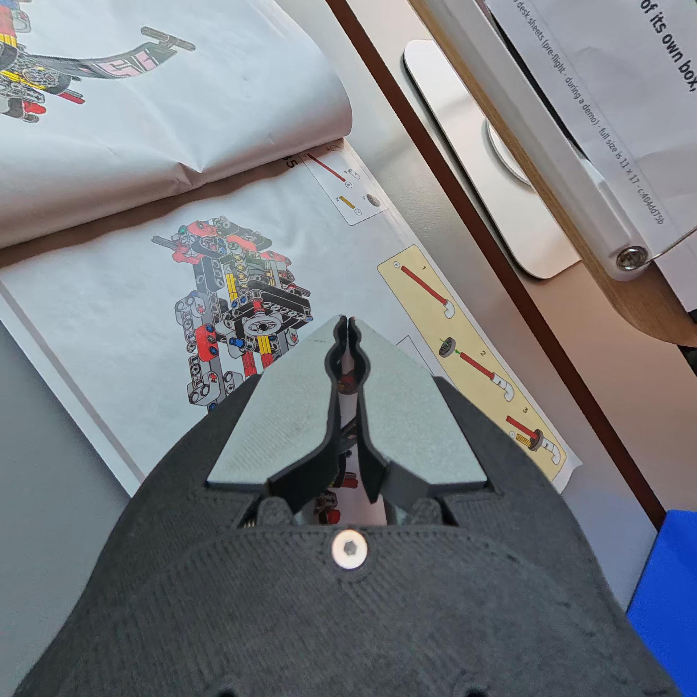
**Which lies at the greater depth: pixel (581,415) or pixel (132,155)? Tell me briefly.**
Pixel (581,415), I'd say.

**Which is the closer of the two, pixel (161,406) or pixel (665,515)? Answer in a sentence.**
That's pixel (161,406).

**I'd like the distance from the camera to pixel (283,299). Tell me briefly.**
Estimated at 146 millimetres.

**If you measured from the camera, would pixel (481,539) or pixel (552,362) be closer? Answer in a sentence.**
Pixel (481,539) sits closer.

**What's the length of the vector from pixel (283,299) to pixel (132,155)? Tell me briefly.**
Close to 83 millimetres.

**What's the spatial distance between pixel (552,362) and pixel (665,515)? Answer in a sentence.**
My estimate is 148 millimetres.

